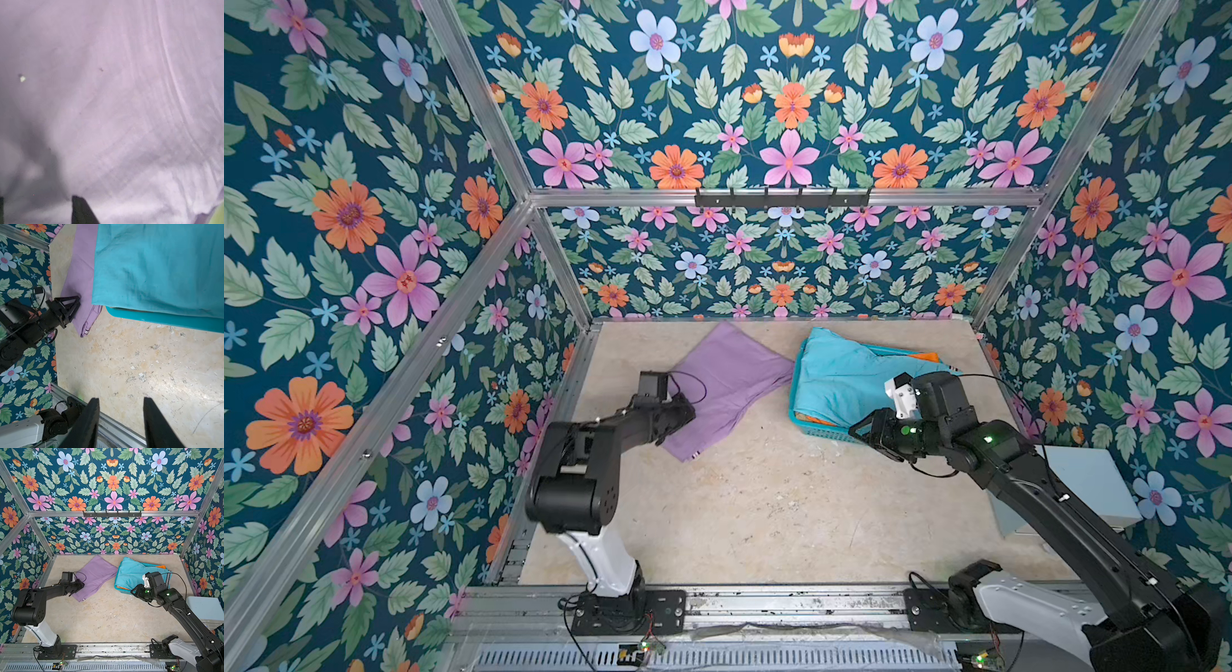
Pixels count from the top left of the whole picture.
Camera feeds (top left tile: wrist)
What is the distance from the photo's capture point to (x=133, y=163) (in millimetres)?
141

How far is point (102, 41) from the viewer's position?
0.367ft

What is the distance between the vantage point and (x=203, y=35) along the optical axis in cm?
17.5

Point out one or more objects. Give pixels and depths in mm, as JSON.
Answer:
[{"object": "lilac cloth", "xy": [42, 25], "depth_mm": 89}]

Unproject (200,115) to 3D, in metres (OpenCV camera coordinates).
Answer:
(0.057, 0.001, 0.179)

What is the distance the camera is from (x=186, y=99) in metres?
0.17

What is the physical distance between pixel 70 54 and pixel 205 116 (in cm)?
11.9

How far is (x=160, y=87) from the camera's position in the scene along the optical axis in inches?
5.74

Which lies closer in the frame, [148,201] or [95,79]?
[95,79]

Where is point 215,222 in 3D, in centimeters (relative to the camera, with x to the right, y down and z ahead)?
(8.5, 9.0, 24.3)

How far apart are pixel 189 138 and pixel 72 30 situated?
0.11 meters

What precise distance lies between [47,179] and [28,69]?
56 millimetres

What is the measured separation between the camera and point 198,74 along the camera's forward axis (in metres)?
0.17

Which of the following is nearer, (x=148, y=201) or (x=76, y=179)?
(x=76, y=179)

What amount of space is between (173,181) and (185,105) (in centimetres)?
4.6

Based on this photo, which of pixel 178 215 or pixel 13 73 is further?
pixel 178 215

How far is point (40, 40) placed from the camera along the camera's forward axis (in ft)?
0.30

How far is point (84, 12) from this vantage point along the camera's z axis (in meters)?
0.10
